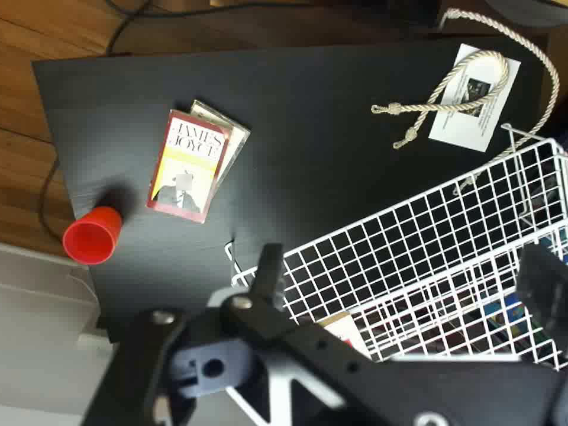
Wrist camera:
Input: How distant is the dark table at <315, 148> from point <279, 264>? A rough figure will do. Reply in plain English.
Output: A straight line from point <279, 264> to the dark table at <315, 148> would be 686 mm long.
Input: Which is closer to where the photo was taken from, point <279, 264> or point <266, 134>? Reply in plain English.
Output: Of the two, point <279, 264> and point <266, 134>, the one nearest the camera is point <279, 264>.
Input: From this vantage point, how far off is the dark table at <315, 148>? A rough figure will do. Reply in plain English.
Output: The distance between the lens and the dark table at <315, 148> is 812 mm.
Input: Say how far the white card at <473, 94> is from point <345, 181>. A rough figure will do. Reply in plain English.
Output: The direct distance between the white card at <473, 94> and point <345, 181> works out to 290 mm.
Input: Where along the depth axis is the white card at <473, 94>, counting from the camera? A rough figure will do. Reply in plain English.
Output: The distance between the lens and the white card at <473, 94> is 792 mm.
